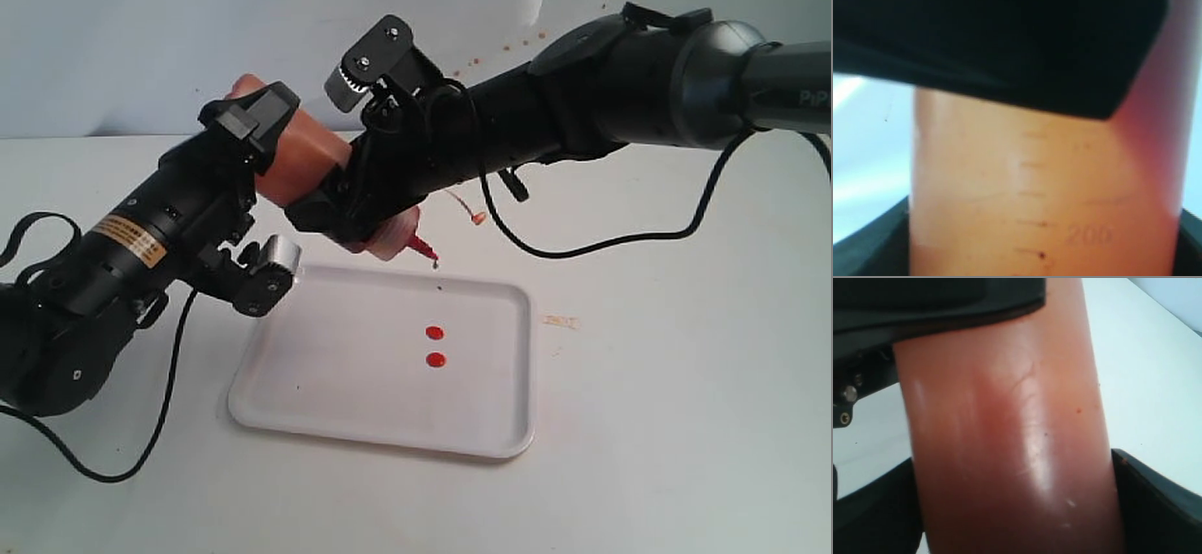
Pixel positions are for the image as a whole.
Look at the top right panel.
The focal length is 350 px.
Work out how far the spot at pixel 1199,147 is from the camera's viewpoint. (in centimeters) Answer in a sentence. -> Measured from the camera, the spot at pixel 1199,147 is 37.7 cm away.
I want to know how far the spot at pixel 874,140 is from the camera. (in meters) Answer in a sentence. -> Seen from the camera, the spot at pixel 874,140 lies at a depth of 0.483 m.
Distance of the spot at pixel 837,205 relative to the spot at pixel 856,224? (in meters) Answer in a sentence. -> The Euclidean distance from the spot at pixel 856,224 to the spot at pixel 837,205 measures 0.038 m.
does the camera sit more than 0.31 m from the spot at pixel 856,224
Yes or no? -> yes
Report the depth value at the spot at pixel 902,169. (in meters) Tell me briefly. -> The depth of the spot at pixel 902,169 is 0.473 m.
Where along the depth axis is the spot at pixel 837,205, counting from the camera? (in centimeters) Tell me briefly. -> The depth of the spot at pixel 837,205 is 49.2 cm.
